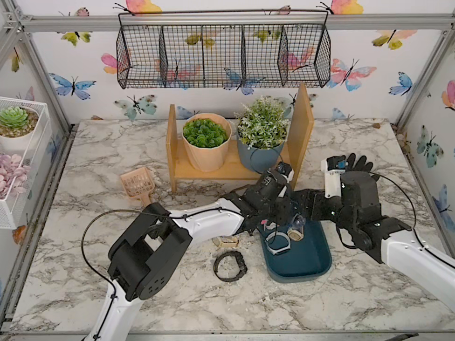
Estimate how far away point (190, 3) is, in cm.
94.2
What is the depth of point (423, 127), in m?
1.154
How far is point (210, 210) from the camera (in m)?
0.648
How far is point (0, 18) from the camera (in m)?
0.910
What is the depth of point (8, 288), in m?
0.928
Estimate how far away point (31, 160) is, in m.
0.720
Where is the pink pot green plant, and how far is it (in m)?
(206, 136), 0.932 m
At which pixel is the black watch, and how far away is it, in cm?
(243, 270), 87.1 cm
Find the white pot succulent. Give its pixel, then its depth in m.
(13, 127), 0.726 m
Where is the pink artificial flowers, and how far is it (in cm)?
(1, 175), 63.5 cm
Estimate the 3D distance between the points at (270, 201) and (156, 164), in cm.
47.4
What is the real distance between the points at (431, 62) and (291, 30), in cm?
45.1
